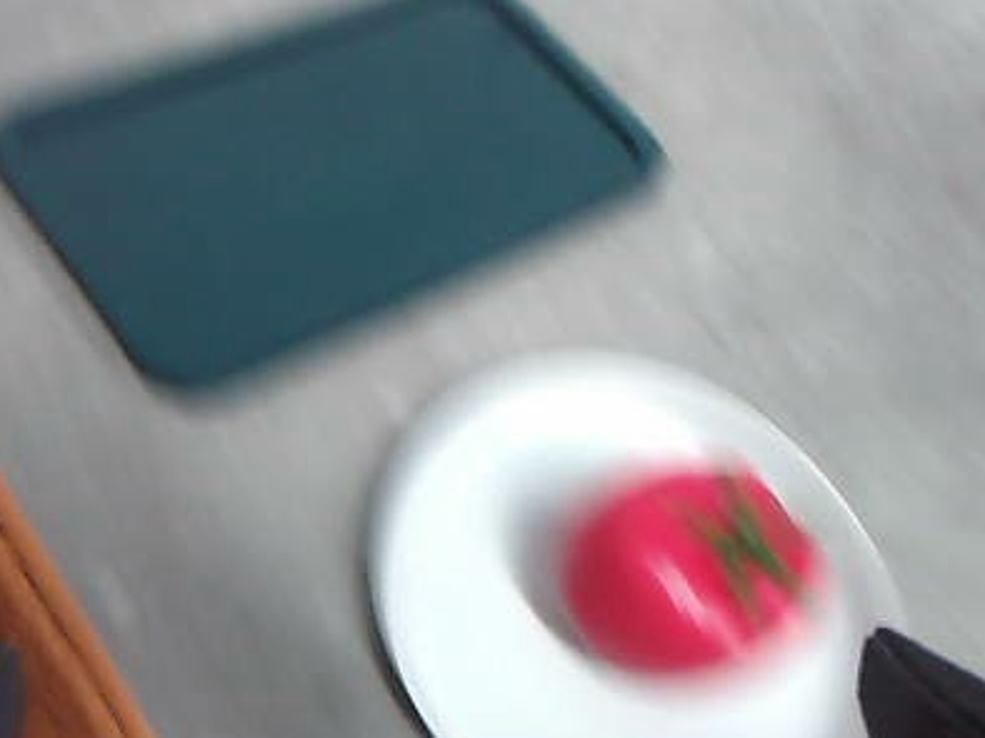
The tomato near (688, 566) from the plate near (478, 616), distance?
7.7 cm.
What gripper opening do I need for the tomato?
7.7 cm.
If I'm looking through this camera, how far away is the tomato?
35.5 cm.
